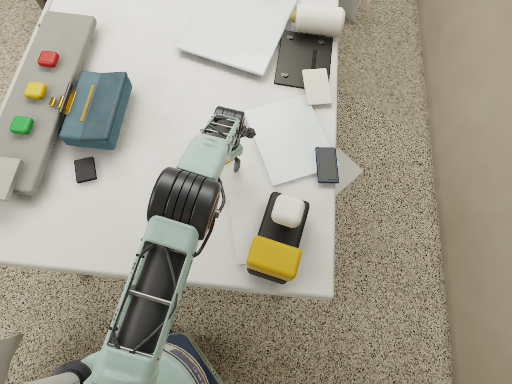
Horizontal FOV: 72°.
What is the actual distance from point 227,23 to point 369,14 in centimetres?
157.7

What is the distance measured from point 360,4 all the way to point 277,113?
1798 millimetres

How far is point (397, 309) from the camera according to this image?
5.709 ft

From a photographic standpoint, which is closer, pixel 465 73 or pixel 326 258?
pixel 326 258

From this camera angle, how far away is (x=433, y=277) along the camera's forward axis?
180.8cm

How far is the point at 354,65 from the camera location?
2290 millimetres

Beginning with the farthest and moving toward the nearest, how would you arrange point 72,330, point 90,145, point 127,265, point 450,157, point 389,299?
point 450,157, point 389,299, point 72,330, point 90,145, point 127,265

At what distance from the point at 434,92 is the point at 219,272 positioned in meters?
1.84

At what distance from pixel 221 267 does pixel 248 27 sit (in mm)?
903

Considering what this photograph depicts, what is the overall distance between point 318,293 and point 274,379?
82.3 cm

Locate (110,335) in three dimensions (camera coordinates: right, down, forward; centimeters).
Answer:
(-21.3, 21.0, 51.2)

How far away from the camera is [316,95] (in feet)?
4.05

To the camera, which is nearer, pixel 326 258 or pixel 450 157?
pixel 326 258

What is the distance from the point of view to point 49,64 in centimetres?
115.8

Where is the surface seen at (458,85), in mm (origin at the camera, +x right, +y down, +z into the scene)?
(1088, -572, 1877)

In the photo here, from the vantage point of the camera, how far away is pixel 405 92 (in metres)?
2.23

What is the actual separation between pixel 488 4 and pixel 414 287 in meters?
1.44

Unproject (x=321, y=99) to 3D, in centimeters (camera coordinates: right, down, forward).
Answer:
(23.1, -32.6, 123.2)

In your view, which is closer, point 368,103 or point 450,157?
point 450,157

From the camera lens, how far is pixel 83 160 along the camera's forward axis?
3.624ft

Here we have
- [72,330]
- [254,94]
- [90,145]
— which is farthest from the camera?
[72,330]

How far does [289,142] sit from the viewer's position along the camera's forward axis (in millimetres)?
1173

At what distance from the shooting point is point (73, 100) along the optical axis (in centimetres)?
111.3
